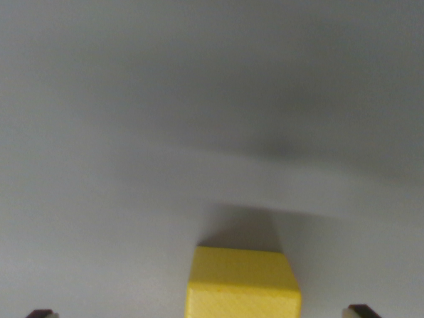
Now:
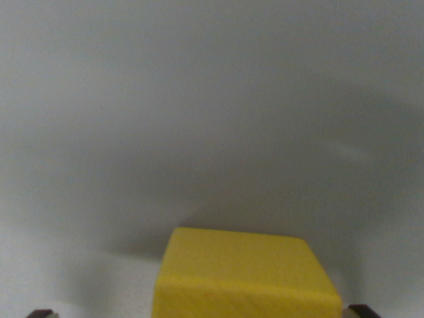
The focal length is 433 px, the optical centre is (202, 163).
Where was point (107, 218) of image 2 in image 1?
[146, 241]
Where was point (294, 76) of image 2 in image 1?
[274, 143]
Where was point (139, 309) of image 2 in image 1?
[170, 305]
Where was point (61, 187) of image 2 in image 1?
[115, 220]
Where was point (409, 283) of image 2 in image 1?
[358, 283]
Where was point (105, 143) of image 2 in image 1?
[146, 189]
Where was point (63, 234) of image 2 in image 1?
[116, 253]
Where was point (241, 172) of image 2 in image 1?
[240, 208]
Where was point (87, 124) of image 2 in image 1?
[133, 176]
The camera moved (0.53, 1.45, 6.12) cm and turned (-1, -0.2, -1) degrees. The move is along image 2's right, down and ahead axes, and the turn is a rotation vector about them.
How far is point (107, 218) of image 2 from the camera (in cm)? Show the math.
Same point in image 1: (146, 241)
Lens distortion: small
With the camera's turn undone = (146, 241) rotated by (1, 0.2, 1) degrees = (146, 232)
Shift in x = 146 − 107 = 39 px
Pixels from centre = 146 − 202 = -56 px
Depth = (focal length × move right − pixels from centre × move ahead) ÷ shift = (433 × 0.53 − (-56) × 6.12) ÷ 39 = (229.49 − (-342.72)) ÷ 39 = 572.21 ÷ 39 = 14.7 cm
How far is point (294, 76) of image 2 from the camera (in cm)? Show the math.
Same point in image 1: (274, 143)
Lens distortion: small
With the camera's turn undone = (274, 143) rotated by (1, 0.2, 1) degrees = (276, 137)
Shift in y = 137 − 76 = 61 px
Pixels from centre = 137 − 163 = -26 px
Depth = (focal length × move down − pixels from centre × move ahead) ÷ shift = (433 × 1.45 − (-26) × 6.12) ÷ 61 = (627.85 − (-159.12)) ÷ 61 = 786.97 ÷ 61 = 12.9 cm
